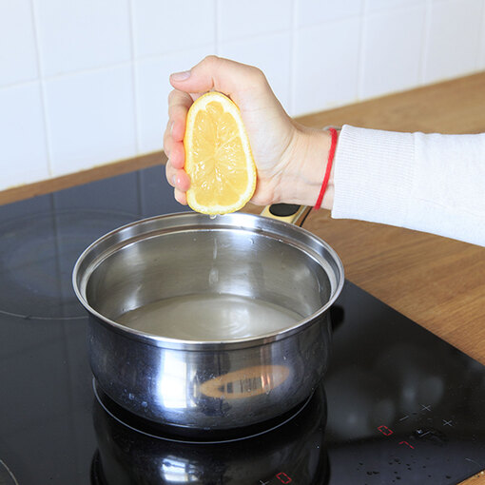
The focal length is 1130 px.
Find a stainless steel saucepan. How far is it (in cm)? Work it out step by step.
Pixel: (208, 316)
Opposite edges: (90, 318), (328, 316)
Span in the image = √((328 - 90)² + (318 - 316)²) = 238 px
Actual span ≈ 17.1 cm
Distance = focal length · actual span / span in the image = 1130 · 17.1 / 238 = 81.2 cm
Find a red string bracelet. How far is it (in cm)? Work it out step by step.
Pixel: (327, 168)
Opposite edges: (319, 208), (336, 129)
Span in the image = √((336 - 319)² + (208 - 129)²) = 81 px
Actual span ≈ 5.9 cm
Distance = focal length · actual span / span in the image = 1130 · 5.9 / 81 = 82.3 cm
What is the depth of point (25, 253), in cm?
95.6
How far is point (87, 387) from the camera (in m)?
0.790
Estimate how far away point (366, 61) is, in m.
1.253
